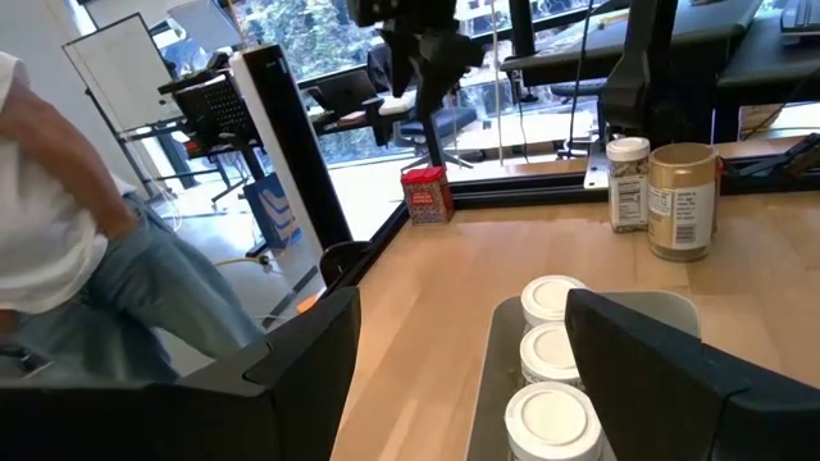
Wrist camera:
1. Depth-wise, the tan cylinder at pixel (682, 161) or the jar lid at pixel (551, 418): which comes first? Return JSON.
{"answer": "jar lid"}
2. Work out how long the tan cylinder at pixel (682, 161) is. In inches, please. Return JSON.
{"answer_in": 5}
